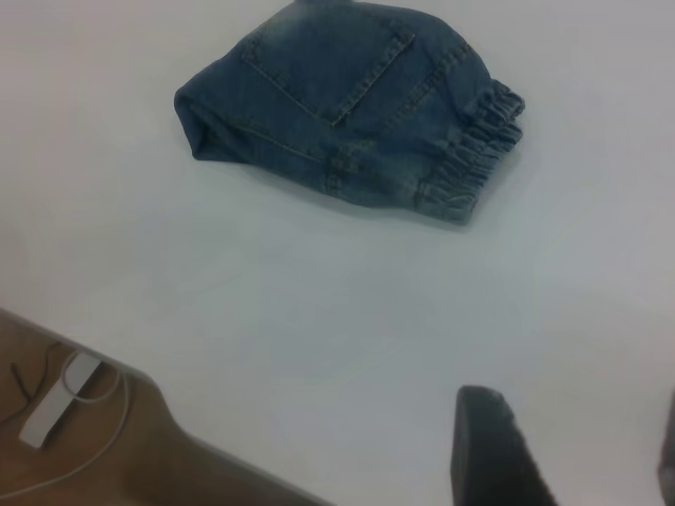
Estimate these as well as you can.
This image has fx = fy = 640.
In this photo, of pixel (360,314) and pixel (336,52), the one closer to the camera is pixel (360,314).
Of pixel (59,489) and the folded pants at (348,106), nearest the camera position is the folded pants at (348,106).
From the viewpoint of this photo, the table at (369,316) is 47.2 centimeters away.
